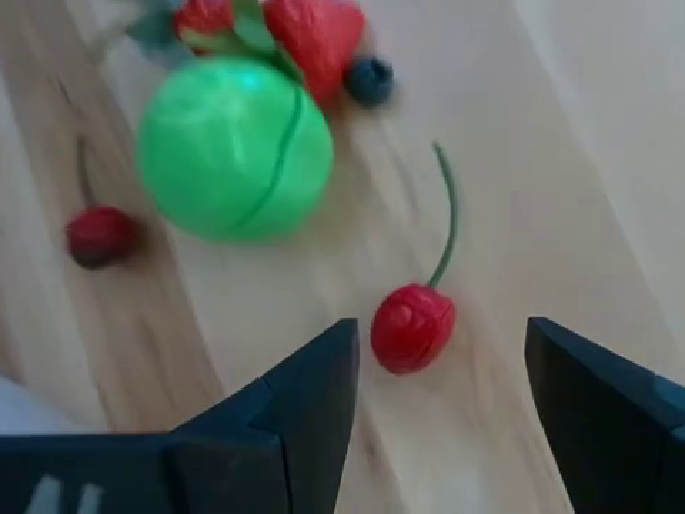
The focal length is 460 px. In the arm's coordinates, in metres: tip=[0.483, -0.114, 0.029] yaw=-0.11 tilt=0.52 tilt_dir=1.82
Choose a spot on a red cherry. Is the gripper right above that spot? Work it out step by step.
Red cherry: pixel (413, 327)
Where the gripper would land: (452, 335)
Error right in the image: about -0.009 m
Error up in the image: about 0.002 m
Image right, in the arm's axes = (cos(yaw), sin(yaw)) = (cos(-0.11), sin(-0.11)) = (0.994, -0.110)
Image up, in the arm's axes = (-sin(yaw), cos(yaw)) = (0.110, 0.994)
Move = error right * image right + error up * image up = -0.009 * (0.994, -0.110) + 0.002 * (0.110, 0.994) = (-0.009, 0.003) m
Target = tip + move = (0.483, -0.114) + (-0.009, 0.003) = (0.474, -0.111) m
Distance to move = sqrt((-0.009)^2 + 0.003^2) = 0.009 m
Lined up (within 0.02 m)? 0.009 < 0.02, so yes
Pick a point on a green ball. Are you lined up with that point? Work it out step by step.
Green ball: pixel (236, 146)
Where the gripper would land: (452, 335)
Error right in the image: about -0.049 m
Error up in the image: about 0.046 m
Image right, in the arm's axes = (cos(yaw), sin(yaw)) = (cos(-0.11), sin(-0.11)) = (0.994, -0.110)
Image up, in the arm's axes = (-sin(yaw), cos(yaw)) = (0.110, 0.994)
Move = error right * image right + error up * image up = -0.049 * (0.994, -0.110) + 0.046 * (0.110, 0.994) = (-0.044, 0.051) m
Target = tip + move = (0.483, -0.114) + (-0.044, 0.051) = (0.439, -0.063) m
Distance to move = sqrt((-0.044)^2 + 0.051^2) = 0.067 m
Lined up (within 0.02 m)? 0.067 >= 0.02, so no
